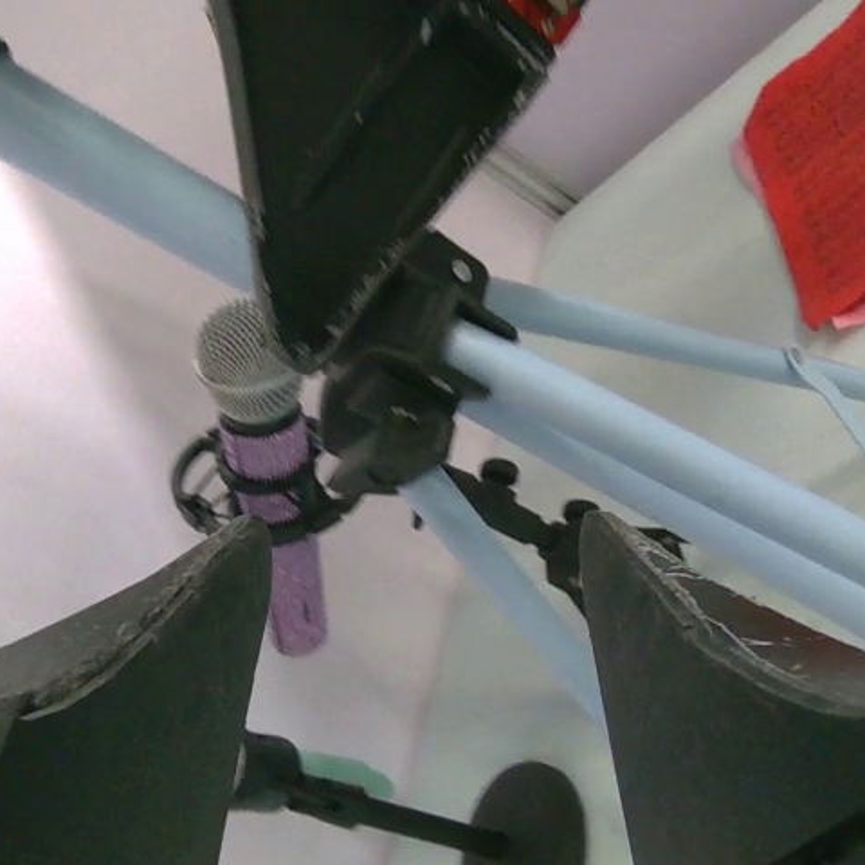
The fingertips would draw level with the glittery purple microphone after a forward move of 15.3 cm.
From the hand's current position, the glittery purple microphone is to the left.
